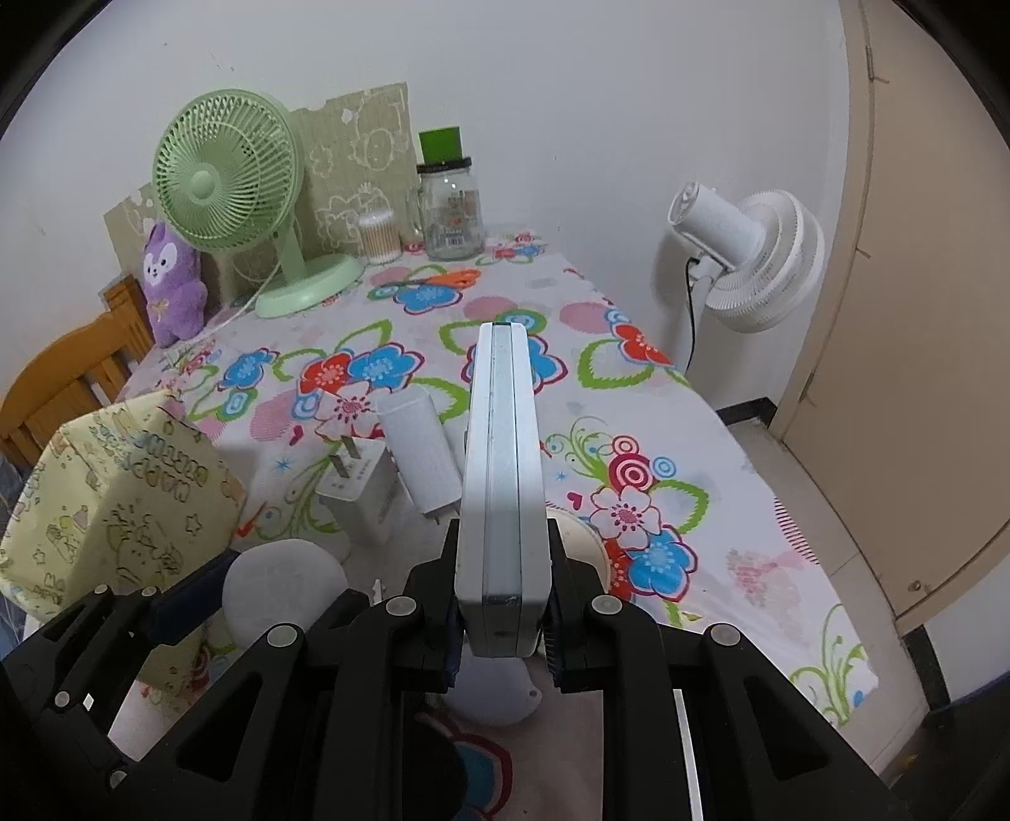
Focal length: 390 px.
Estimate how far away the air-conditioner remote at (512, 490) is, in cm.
9.6
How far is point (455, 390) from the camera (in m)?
0.288
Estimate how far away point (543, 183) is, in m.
0.560
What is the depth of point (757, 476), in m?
0.207
